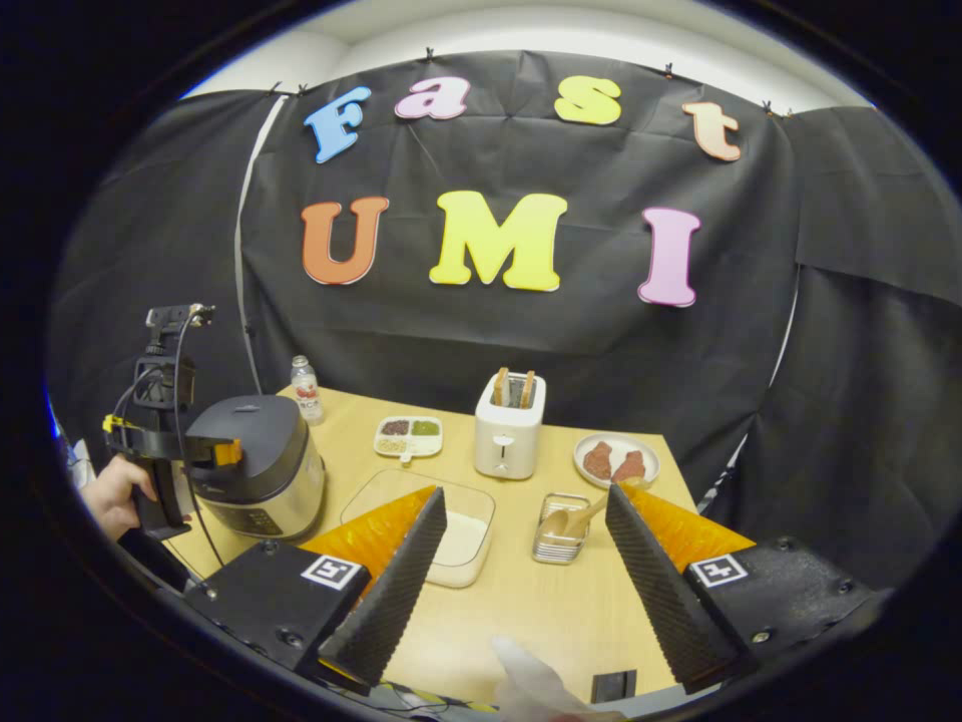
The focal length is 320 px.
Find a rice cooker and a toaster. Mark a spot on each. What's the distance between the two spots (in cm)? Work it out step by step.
Rice cooker: at (264, 492), depth ≈ 29.5 cm
Toaster: at (509, 424), depth ≈ 56.5 cm
Offset across the image ≈ 32.9 cm
Depth offset = 56.5 - 29.5 = 27.0 cm
Straight-line distance = sqrt(offset across the image^2 + depth offset^2) = sqrt(32.9^2 + 27.0^2) = 42.6 cm
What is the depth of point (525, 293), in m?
0.853
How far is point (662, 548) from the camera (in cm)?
8.4
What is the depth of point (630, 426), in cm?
94.4
